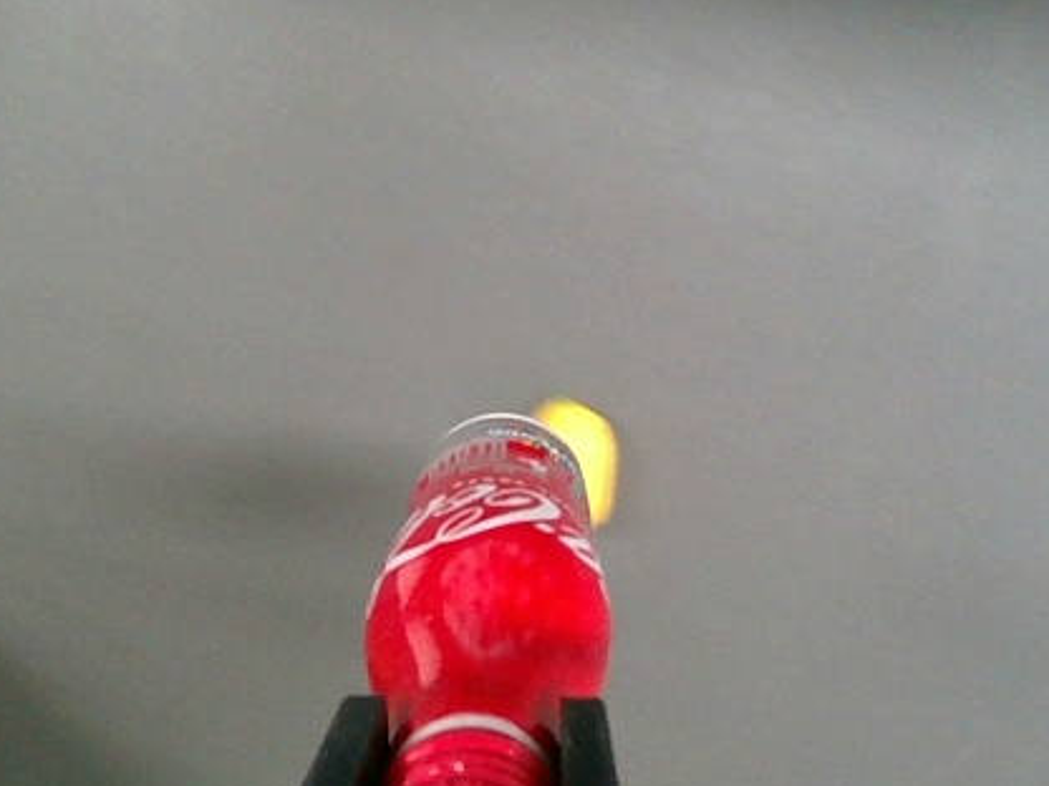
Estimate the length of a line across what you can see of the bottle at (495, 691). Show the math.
Actual span: about 3.8 cm
Opposite edges: (376, 691), (598, 691)
Span in pixels = 598 - 376 = 222 px
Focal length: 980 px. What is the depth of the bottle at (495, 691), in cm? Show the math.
Depth = focal length * actual span / span in pixels = 980 * 3.8 / 222 = 16.8 cm
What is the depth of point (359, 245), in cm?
60.5
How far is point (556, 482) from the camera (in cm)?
21.9
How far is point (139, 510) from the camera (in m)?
0.65
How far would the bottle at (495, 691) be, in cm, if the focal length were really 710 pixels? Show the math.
Depth = focal length * actual span / span in pixels = 710 * 3.8 / 222 = 12.2 cm
